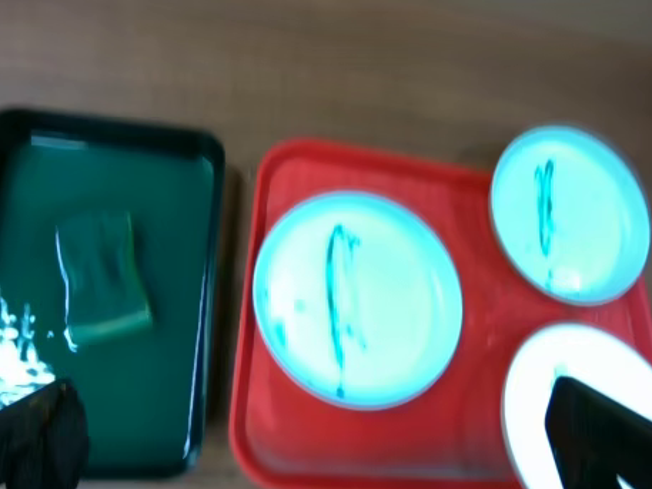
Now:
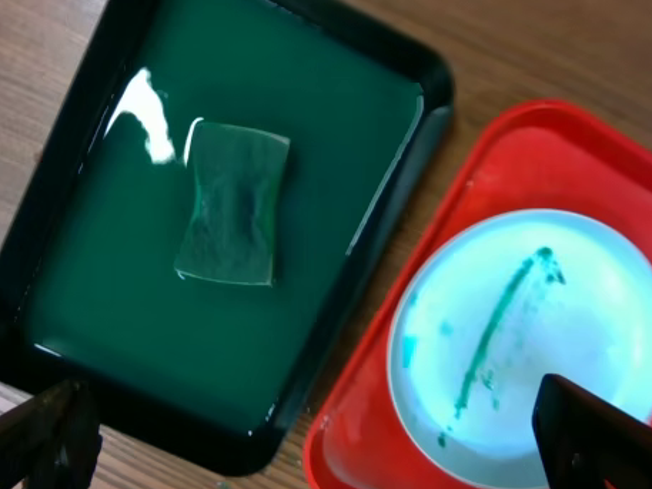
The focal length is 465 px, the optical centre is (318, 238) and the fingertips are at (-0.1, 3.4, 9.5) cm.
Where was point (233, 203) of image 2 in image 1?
[101, 265]
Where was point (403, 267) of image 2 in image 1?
[244, 276]
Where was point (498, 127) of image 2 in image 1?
[264, 163]
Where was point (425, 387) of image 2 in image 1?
[307, 354]
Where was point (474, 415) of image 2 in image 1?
[353, 360]
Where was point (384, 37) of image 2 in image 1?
[163, 134]
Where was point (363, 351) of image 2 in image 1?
[243, 350]
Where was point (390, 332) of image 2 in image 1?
[258, 325]
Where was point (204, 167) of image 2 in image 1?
[71, 250]
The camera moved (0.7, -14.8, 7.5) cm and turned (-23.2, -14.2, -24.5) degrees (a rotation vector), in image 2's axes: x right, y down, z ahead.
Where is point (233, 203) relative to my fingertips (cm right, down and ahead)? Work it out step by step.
Match in image 1: (101, 265)
Lens distortion: small
With the camera's turn undone = (101, 265) rotated by (23.2, 14.2, 24.5) degrees = (263, 8)
Shift in y = 8 - 203 = -195 px
Pixels from centre = 8 - 238 = -230 px
Depth = (focal length · move down - pixels from centre · move ahead) / shift = (465 · (-14.8) - (-230) · 7.5) / (-195) = (-6882 - (-1725)) / (-195) = -5157 / (-195) = 26.4 cm
Right of the camera = (x - centre x) · depth / focal length = (233 - 318) · 26.4 / 465 = -4.8 cm
Down from the camera = (y - centre y) · depth / focal length = (203 - 238) · 26.4 / 465 = -2.0 cm
Offset = (right, down, depth) - fingertips = (-4.8, -2.0, 26.4) - (-0.1, 3.4, 9.5) = (-4.7, -5.4, 16.9) cm
Between the fingers? no
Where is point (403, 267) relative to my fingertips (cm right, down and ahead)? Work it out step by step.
Match in image 1: (244, 276)
Lens distortion: small
With the camera's turn undone = (244, 276) rotated by (23.2, 14.2, 24.5) degrees = (389, 76)
Shift in y = 76 - 267 = -191 px
Pixels from centre = 76 - 238 = -162 px
Depth = (focal length · move down - pixels from centre · move ahead) / shift = (465 · (-14.8) - (-162) · 7.5) / (-191) = (-6882 - (-1215)) / (-191) = -5667 / (-191) = 29.7 cm
Right of the camera = (x - centre x) · depth / focal length = (403 - 318) · 29.7 / 465 = 5.4 cm
Down from the camera = (y - centre y) · depth / focal length = (267 - 238) · 29.7 / 465 = 1.9 cm
Offset = (right, down, depth) - fingertips = (5.4, 1.9, 29.7) - (-0.1, 3.4, 9.5) = (5.5, -1.5, 20.2) cm
Between the fingers? no
